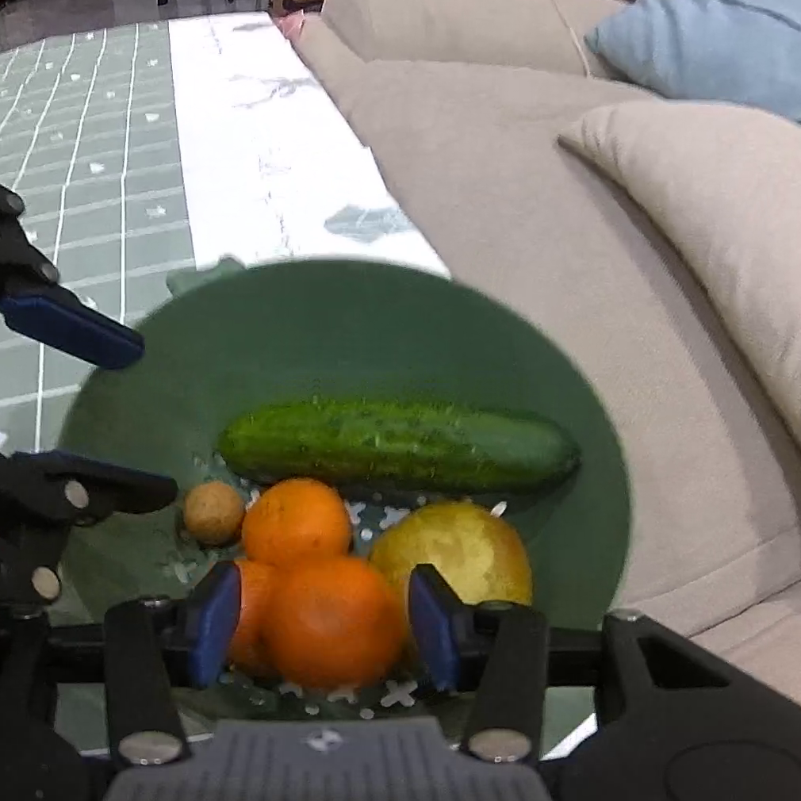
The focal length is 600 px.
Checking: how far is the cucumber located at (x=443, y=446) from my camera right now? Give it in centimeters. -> 21.8 cm
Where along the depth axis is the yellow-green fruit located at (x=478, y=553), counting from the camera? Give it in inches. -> 7.5 in
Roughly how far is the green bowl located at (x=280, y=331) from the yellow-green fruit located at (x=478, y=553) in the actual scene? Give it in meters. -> 0.131 m
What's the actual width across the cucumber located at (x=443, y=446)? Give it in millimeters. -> 34 mm
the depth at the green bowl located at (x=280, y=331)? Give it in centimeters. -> 26.0 cm
